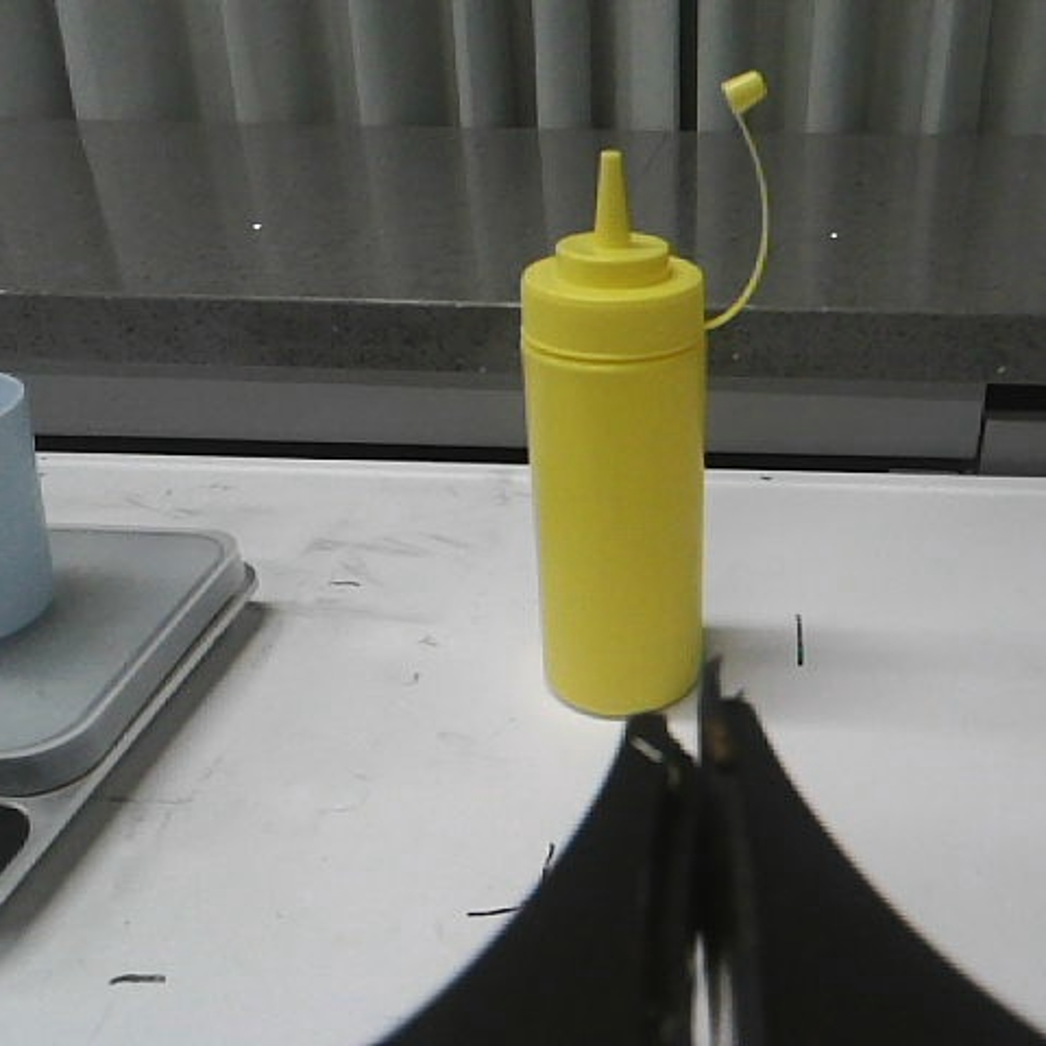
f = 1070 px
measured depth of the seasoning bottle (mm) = 360
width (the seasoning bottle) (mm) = 58
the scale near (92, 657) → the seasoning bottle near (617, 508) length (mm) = 195
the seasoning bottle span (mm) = 200
